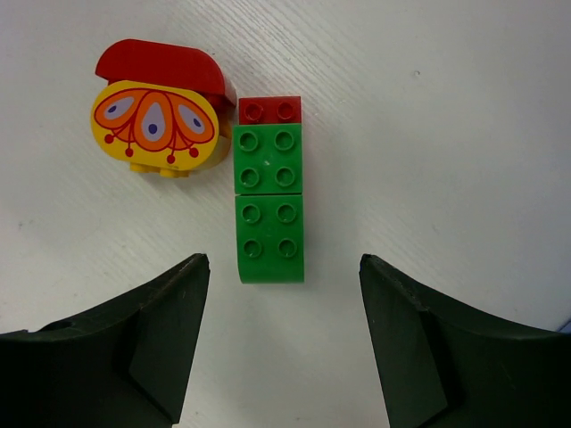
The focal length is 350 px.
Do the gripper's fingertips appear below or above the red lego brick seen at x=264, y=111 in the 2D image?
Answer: below
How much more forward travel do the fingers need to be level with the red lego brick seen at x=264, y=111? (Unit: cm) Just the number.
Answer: 6.6
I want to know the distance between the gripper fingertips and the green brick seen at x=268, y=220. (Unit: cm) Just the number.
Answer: 2.2
